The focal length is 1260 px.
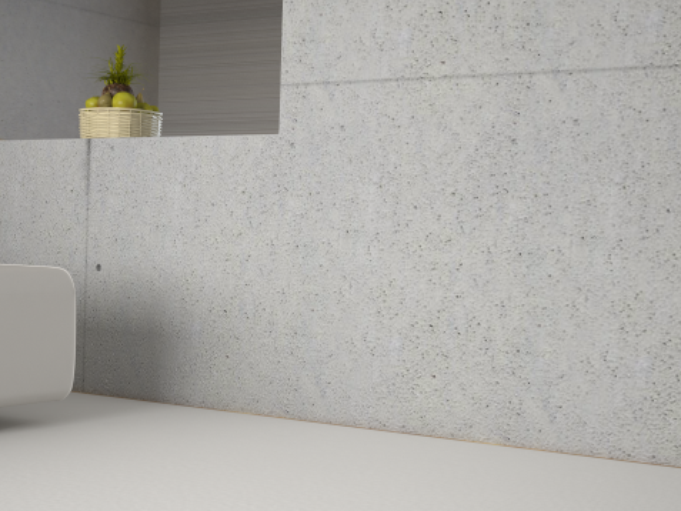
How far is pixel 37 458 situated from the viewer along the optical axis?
11.8 ft

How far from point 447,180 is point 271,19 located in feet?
19.2

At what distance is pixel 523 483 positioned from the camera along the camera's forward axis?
11.1ft

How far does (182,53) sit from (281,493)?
7435 millimetres

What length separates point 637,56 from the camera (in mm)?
3771

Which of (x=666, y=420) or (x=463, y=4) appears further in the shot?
(x=463, y=4)

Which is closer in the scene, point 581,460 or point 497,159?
point 581,460

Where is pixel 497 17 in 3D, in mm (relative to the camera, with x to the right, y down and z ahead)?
(506, -764, 4038)

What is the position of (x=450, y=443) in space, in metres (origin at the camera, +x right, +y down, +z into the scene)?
(0.35, 0.60, 4.03)

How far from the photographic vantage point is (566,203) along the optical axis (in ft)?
12.8

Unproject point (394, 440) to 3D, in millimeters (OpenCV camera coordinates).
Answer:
(176, 595, 4062)

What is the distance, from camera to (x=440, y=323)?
4153 millimetres

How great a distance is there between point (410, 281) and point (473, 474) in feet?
2.95

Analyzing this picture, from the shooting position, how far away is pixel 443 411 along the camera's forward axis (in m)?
4.15

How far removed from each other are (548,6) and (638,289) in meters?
0.93

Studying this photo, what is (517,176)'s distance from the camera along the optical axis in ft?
13.1

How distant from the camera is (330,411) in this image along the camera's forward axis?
440 centimetres

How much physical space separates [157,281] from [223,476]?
1577 millimetres

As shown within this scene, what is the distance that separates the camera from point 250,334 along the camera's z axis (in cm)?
460

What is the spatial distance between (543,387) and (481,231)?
0.54m

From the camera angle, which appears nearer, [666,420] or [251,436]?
[666,420]

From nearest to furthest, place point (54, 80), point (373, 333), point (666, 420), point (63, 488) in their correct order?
point (63, 488) → point (666, 420) → point (373, 333) → point (54, 80)

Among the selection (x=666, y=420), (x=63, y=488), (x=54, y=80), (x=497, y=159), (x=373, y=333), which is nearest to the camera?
(x=63, y=488)
